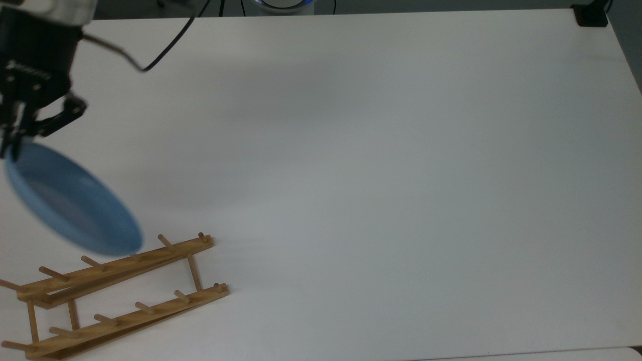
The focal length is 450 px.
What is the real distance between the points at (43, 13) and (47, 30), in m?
0.019
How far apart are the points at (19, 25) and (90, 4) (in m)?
0.070
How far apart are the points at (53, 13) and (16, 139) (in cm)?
16.2
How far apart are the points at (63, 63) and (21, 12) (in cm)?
6.4
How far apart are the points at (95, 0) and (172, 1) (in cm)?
9.1
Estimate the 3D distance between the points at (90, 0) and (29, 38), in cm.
7.0
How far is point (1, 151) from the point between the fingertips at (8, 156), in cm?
1.6
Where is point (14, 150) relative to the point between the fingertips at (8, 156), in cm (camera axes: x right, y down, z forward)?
1.5, -0.6, -1.2
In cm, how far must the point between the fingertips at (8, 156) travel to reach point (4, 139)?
2.9
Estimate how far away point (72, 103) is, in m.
0.518
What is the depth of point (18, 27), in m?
0.445
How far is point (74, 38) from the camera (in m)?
0.480
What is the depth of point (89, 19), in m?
0.479
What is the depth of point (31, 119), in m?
0.507
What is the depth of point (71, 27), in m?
0.497
